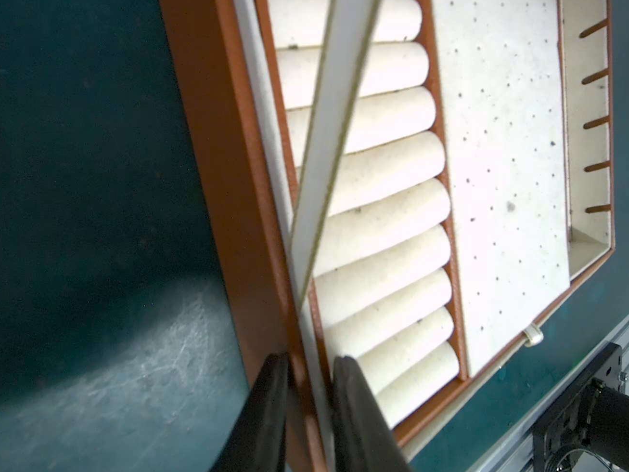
Query: For alignment with the white lid strap at pixel x=336, y=86, how much vertical motion in the tool frame does the gripper need, in millimeters? Tell me briefly.
Result: Just 77 mm up.
